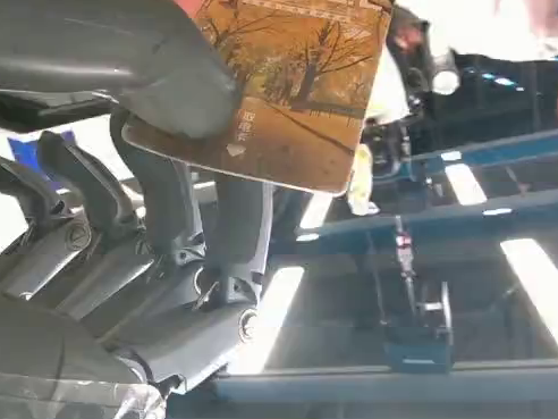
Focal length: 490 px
If you measured straight from the spot at column 388, row 82 to the spot at column 332, row 236 with a ruler, what would you get?
about 2.81 m

Quick one: depth of the spot at column 428, row 390?
about 2.40 m

Which is the far one, the spot at column 388, row 82 or the spot at column 332, row 236?
the spot at column 332, row 236

Range to the spot at column 377, row 142?
about 2.11 m

Is the spot at column 399, row 57 or is the spot at column 61, row 119 the farther one from the camera?
the spot at column 399, row 57

camera to the spot at column 430, row 58 distance pls
about 1.97 m

